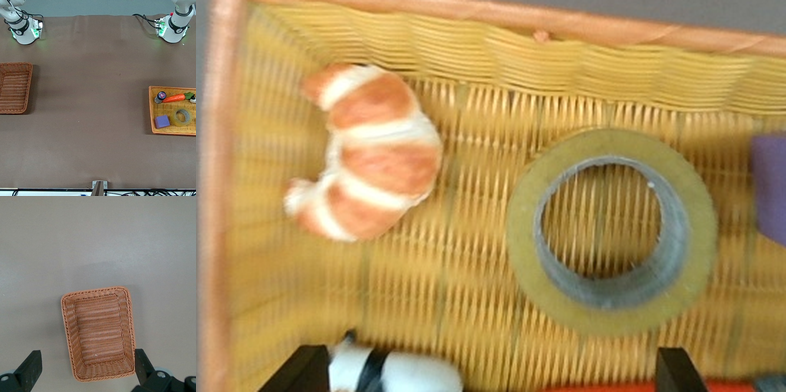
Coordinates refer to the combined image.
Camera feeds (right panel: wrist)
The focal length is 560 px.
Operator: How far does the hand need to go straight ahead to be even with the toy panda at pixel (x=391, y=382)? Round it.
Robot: 15 cm ahead.
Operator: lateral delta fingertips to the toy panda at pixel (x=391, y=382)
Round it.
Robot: Probably 7 cm to the left.
